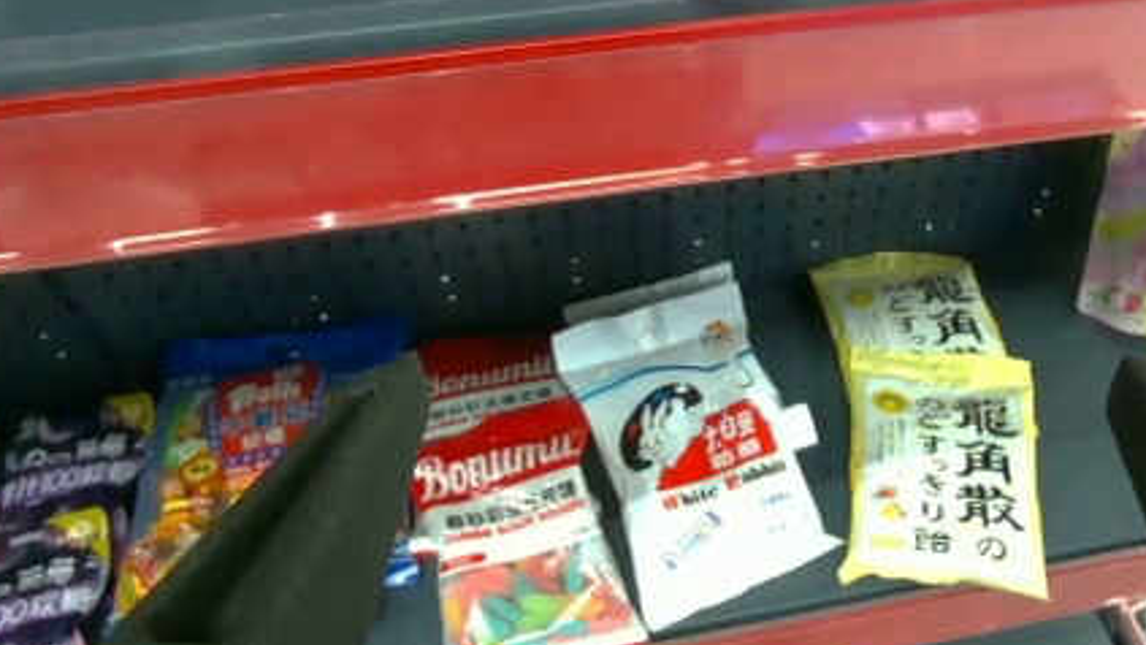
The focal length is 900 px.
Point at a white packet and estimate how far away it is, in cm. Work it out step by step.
Position in the image: (659, 364)
Opposite edges: (636, 312), (744, 590)
Size in pixels = √((744 - 636)² + (590 - 312)²) = 298 px
Actual size ≈ 20.7 cm
Depth = focal length · actual size / size in pixels = 900 · 20.7 / 298 = 62.5 cm
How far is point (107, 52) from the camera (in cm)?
21.6
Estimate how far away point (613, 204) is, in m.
0.653
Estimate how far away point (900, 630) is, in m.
0.595
